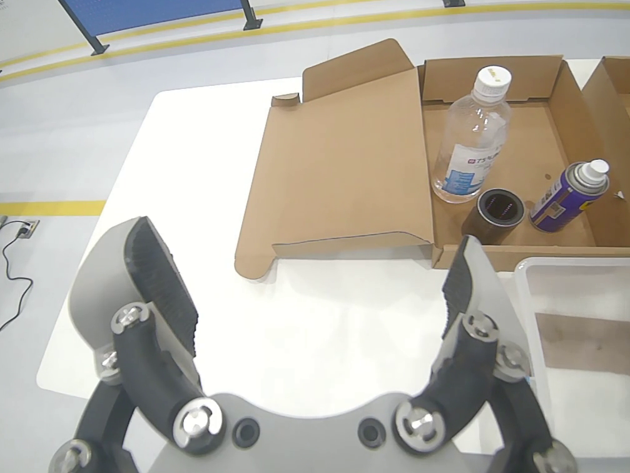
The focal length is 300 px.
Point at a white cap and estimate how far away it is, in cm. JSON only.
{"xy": [493, 80], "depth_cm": 27.1}
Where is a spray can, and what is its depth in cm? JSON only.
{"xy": [582, 181], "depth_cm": 29.6}
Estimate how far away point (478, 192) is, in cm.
40.0
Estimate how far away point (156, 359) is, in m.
0.074
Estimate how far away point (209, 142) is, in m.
0.562
